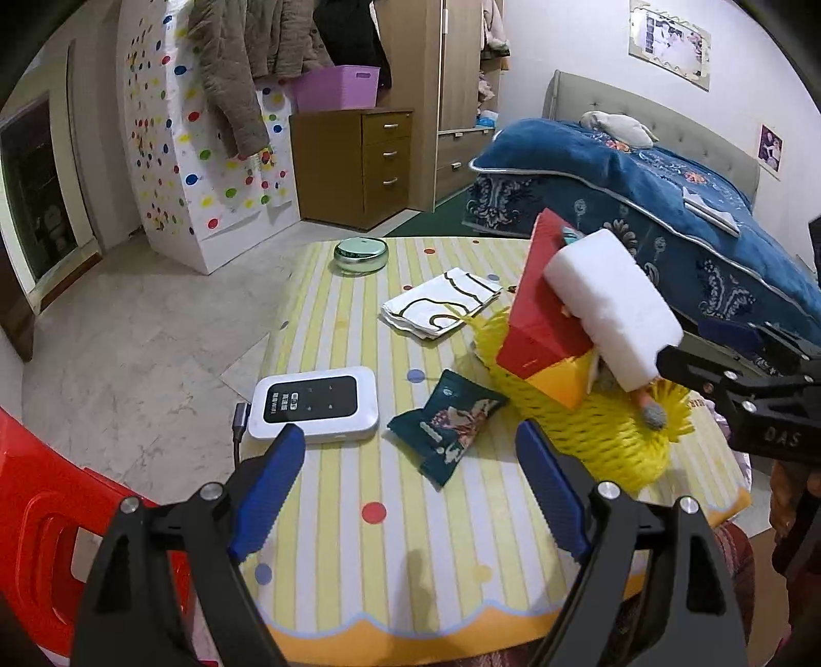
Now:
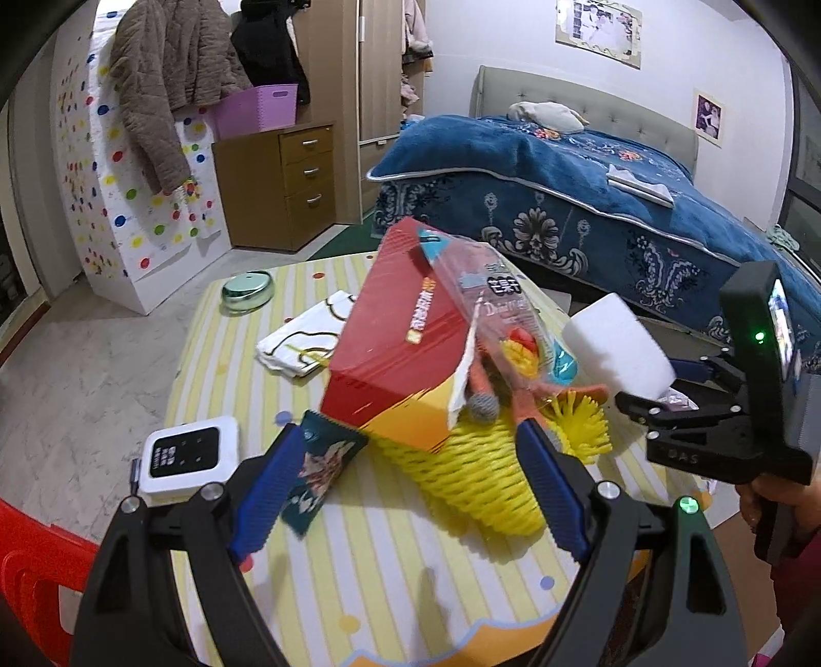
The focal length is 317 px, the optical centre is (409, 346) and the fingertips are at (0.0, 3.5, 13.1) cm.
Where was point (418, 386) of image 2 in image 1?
[571, 351]
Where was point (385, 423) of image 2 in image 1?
[544, 379]
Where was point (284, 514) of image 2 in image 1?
[424, 465]
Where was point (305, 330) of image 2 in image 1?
[430, 298]
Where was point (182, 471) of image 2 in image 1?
[309, 418]
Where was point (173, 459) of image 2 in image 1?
[296, 405]
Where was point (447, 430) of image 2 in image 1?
[585, 394]
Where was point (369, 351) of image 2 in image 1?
[537, 315]
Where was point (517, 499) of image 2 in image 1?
[634, 457]
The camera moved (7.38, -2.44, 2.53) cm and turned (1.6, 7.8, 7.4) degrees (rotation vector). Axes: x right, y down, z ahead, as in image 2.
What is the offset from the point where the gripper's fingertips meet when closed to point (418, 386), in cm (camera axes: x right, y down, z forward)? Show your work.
In image 1: (571, 351)
Lens distortion: too large to triangulate
Estimated depth: about 17.1 cm
Right of the camera = (x - centre x) * depth / focal length = (418 - 409) * 17.1 / 317 = 0.5 cm
Down from the camera = (y - centre y) * depth / focal length = (386 - 346) * 17.1 / 317 = 2.2 cm
From the fingertips = (right, down, depth) - fingertips = (0.5, 2.2, 17.1) - (0.0, 3.5, 13.1) = (0.5, -1.3, 4.0) cm
Is that point where the fingertips would close? no
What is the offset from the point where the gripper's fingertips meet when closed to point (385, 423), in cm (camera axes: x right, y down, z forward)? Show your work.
In image 1: (544, 379)
Lens distortion: too large to triangulate
Estimated depth: about 16.3 cm
Right of the camera = (x - centre x) * depth / focal length = (385 - 409) * 16.3 / 317 = -1.2 cm
Down from the camera = (y - centre y) * depth / focal length = (423 - 346) * 16.3 / 317 = 4.0 cm
From the fingertips = (right, down, depth) - fingertips = (-1.2, 4.0, 16.3) - (0.0, 3.5, 13.1) = (-1.2, 0.5, 3.2) cm
Is that point where the fingertips would close? no
